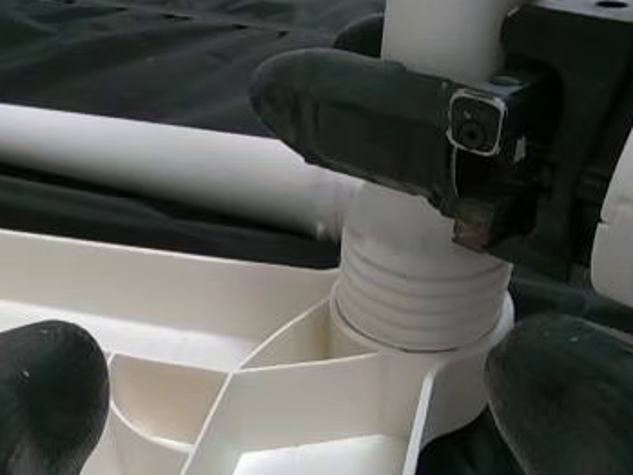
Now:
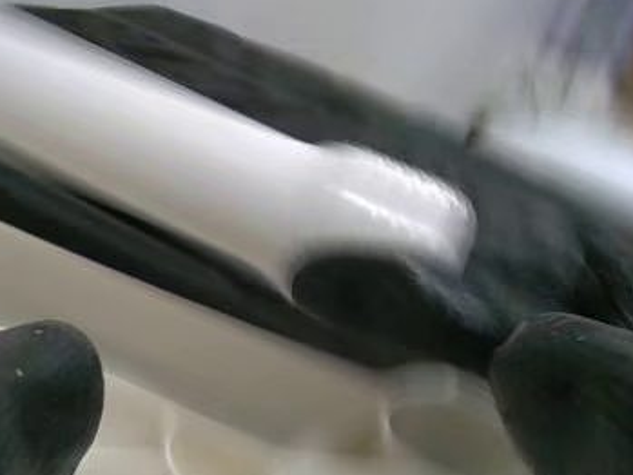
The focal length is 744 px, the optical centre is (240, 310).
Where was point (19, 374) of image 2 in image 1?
on the gripper
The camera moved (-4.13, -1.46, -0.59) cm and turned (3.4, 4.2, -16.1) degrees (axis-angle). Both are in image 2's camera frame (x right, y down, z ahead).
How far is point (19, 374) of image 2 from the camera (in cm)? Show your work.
Match in image 1: it moves with the camera, so can't triangulate
Depth by eye ≈ 7.8 cm
